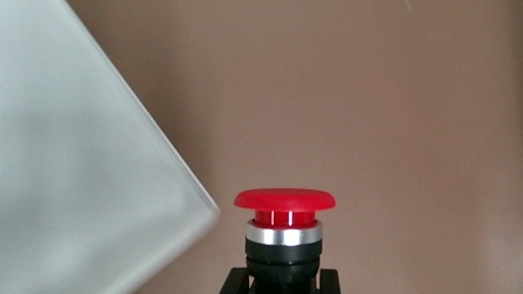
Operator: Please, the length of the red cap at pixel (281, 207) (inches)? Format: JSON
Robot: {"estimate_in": 1.3}
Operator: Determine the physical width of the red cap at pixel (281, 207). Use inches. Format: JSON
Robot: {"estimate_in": 0.5}
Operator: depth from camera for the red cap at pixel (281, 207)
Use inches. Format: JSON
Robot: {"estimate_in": 5.4}
